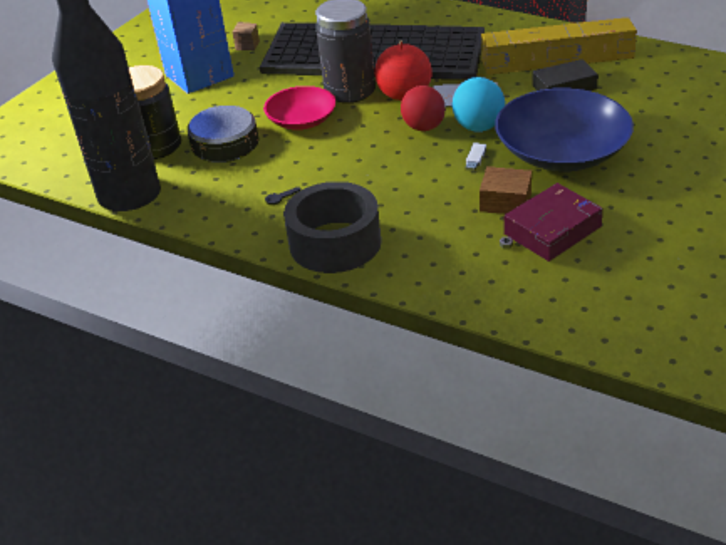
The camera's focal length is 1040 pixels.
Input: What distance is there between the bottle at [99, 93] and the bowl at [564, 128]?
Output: 0.56m.
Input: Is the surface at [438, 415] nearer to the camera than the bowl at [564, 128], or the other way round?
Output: The bowl at [564, 128].
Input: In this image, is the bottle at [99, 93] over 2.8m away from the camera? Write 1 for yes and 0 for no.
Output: 0
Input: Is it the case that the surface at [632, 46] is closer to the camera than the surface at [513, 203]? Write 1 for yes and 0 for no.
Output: 0
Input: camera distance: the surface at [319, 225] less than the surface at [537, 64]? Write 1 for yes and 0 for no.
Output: 1
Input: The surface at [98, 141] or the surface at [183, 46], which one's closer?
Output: The surface at [98, 141].
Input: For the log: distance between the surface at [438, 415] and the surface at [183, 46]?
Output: 0.90m.
